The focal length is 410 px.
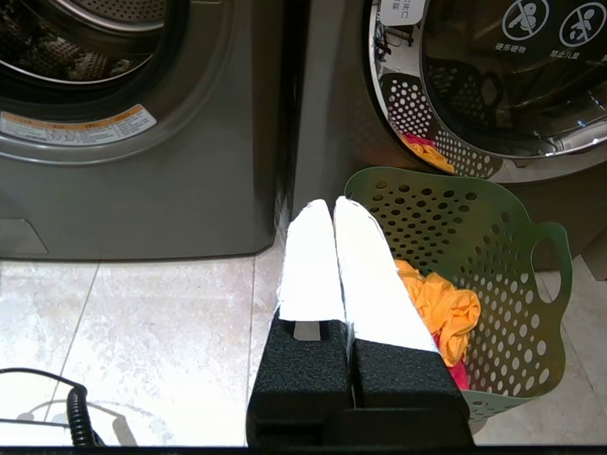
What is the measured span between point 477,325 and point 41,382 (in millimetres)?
768

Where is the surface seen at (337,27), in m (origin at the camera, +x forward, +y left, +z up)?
(0.517, -0.042, 0.254)

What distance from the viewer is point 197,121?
2.044ft

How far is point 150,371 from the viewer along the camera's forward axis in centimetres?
73.5

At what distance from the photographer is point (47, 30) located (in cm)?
91.6

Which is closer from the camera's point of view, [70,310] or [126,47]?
[70,310]

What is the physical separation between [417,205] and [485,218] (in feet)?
0.39

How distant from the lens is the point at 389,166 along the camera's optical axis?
681mm

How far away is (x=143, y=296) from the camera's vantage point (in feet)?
2.73

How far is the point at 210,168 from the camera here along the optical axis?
0.70m

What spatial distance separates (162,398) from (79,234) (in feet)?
1.15

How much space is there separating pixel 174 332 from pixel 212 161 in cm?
34.5

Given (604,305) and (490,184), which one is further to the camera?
(604,305)

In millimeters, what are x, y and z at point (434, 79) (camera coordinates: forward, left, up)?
(557, -176, 201)

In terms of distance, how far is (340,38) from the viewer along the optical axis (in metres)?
0.53

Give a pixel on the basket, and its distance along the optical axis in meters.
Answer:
(499, 253), 0.693 meters

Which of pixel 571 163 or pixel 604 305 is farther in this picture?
pixel 604 305

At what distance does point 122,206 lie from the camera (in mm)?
742
